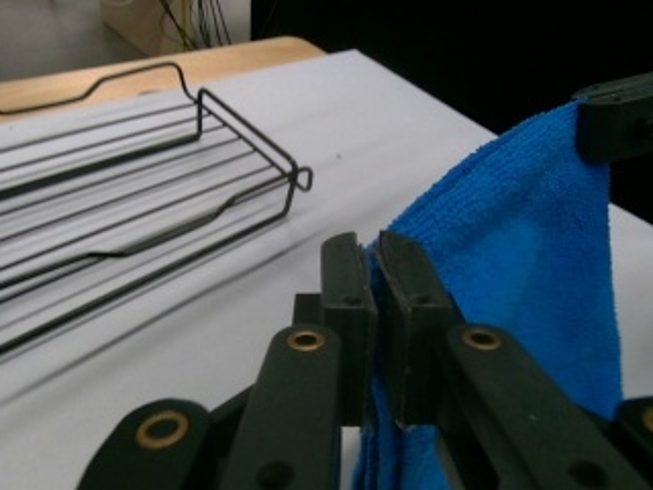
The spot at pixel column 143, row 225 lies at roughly 28 cm from the camera.
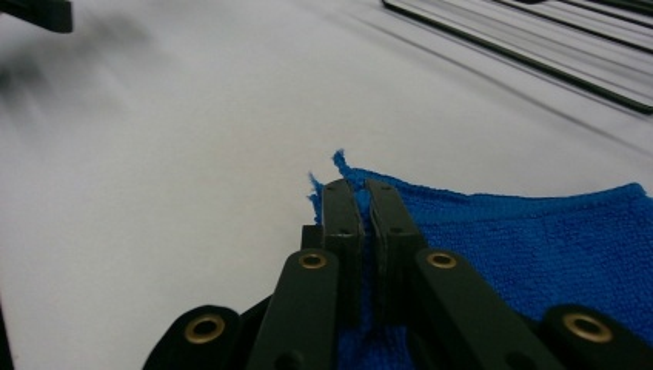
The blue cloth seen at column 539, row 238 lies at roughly 13 cm from the camera.
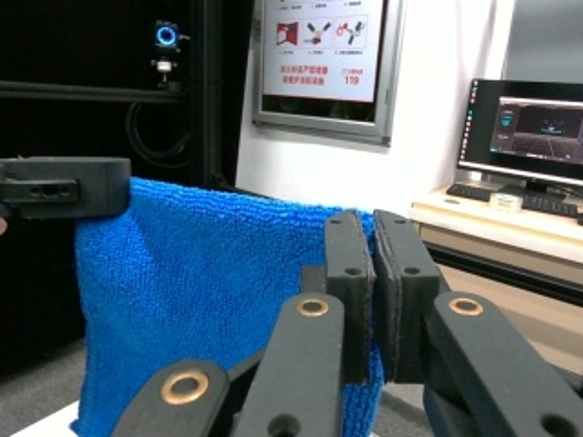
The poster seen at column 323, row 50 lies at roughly 141 cm from the camera.
